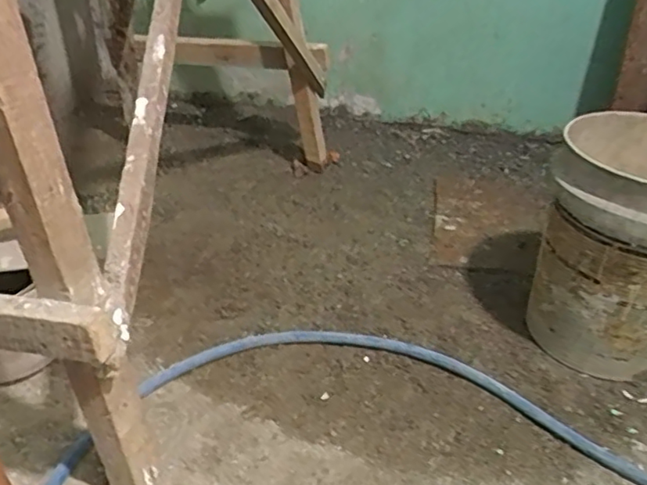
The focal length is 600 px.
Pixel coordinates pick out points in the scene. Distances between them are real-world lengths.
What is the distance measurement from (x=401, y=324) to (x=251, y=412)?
326mm

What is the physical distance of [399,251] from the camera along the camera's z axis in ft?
4.174

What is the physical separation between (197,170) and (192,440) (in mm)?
823

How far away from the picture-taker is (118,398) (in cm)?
73.0

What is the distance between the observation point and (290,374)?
3.189ft

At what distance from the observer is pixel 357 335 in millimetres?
1027

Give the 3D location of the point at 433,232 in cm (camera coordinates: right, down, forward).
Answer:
(24.7, -2.2, 133.7)

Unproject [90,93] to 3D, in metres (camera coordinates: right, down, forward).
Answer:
(-0.668, -0.429, 1.766)

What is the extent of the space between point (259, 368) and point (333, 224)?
0.468 metres

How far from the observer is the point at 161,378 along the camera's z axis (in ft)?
3.179

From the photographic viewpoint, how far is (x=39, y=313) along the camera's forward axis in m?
0.633

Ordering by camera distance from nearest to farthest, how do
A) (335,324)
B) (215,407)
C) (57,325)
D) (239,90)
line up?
(57,325) < (215,407) < (335,324) < (239,90)

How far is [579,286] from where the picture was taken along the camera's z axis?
3.043ft

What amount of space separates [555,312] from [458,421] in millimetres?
258

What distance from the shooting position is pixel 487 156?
1.650 metres

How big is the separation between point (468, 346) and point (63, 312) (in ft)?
2.209

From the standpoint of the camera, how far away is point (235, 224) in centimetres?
134.3

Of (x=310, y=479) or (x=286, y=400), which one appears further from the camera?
(x=286, y=400)

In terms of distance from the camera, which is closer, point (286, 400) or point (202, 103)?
point (286, 400)

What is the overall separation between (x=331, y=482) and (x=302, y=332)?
0.283 m

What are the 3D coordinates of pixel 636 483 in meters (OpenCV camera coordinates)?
(0.444, 0.342, 0.824)

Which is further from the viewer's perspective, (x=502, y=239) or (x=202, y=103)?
(x=202, y=103)

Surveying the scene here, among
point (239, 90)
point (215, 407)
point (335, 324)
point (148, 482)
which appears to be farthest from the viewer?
point (239, 90)
